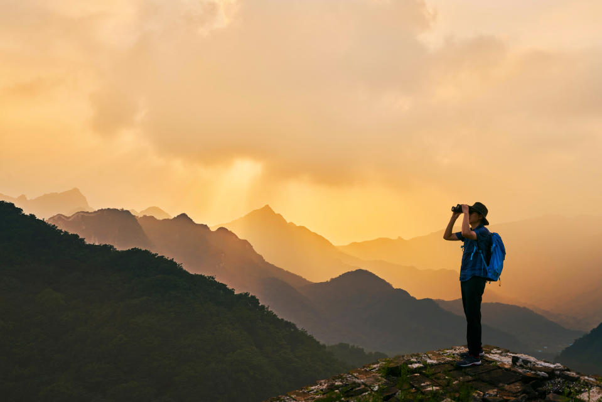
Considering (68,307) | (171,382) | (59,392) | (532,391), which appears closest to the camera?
(532,391)

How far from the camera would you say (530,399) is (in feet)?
20.7

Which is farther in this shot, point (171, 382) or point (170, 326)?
point (170, 326)

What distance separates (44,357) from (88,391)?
11.5 meters

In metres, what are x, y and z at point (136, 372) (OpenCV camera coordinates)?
(-29.73, 31.04, 64.19)

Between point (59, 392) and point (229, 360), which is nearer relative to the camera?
point (59, 392)

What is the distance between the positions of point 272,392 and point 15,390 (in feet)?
135

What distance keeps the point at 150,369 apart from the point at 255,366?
20169 millimetres

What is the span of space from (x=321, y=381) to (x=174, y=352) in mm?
72702

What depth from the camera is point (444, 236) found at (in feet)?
28.3

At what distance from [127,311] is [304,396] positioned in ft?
277

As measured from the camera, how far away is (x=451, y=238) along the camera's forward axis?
845 centimetres

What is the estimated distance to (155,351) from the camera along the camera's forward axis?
69875 millimetres

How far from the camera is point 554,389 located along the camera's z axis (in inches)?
257

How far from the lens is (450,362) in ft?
26.5

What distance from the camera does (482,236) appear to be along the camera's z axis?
7.68 meters

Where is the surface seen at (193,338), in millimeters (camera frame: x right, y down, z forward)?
(-23623, 30147, 77688)

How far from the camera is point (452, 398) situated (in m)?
6.42

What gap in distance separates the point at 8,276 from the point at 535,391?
319 ft

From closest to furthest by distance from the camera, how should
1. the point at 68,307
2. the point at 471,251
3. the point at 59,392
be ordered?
the point at 471,251
the point at 59,392
the point at 68,307

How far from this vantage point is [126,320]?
76.2 meters

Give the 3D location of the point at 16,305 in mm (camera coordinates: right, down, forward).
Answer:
(-55460, 20384, 69250)

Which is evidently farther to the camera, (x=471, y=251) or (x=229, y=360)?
(x=229, y=360)
